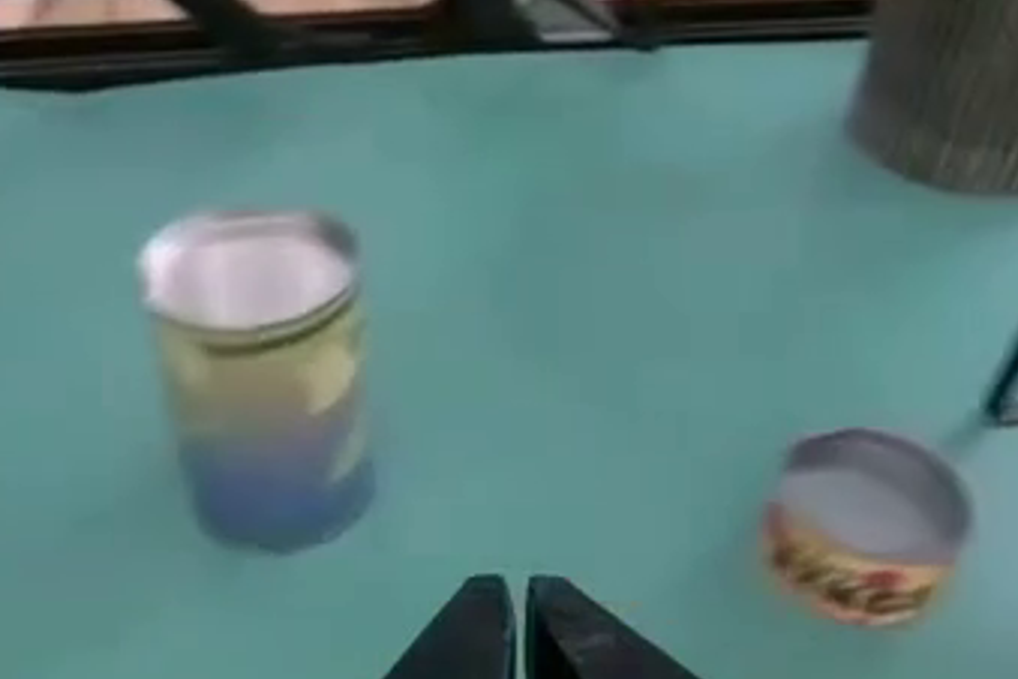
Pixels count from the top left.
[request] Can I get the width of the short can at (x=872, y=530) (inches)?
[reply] roughly 2.3 inches
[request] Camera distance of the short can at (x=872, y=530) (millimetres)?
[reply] roughly 311 millimetres
